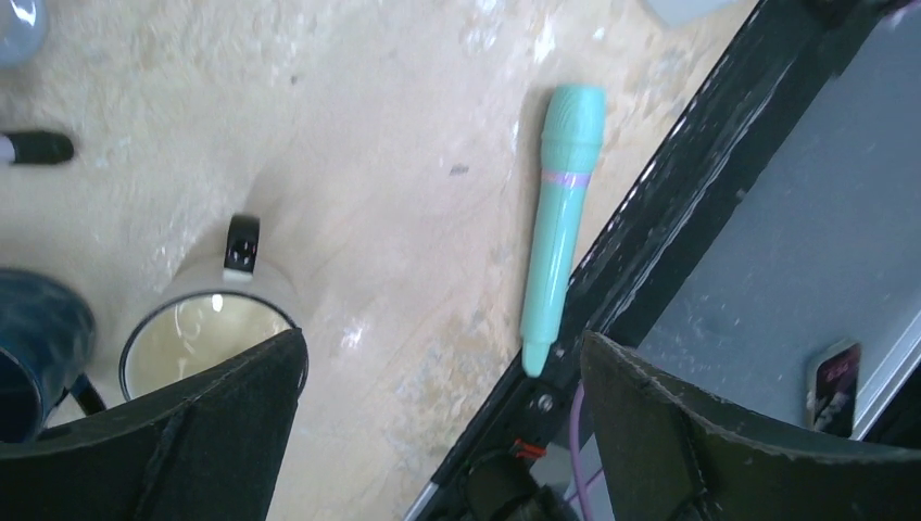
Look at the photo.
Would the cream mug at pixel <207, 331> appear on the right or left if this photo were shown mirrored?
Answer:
right
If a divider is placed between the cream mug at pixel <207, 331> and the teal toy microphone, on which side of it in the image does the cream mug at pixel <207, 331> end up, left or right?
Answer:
left
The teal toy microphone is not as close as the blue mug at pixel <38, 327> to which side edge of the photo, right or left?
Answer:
left
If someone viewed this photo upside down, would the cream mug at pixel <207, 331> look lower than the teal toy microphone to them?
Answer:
no
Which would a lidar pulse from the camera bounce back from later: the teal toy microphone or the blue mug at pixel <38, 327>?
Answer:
the teal toy microphone
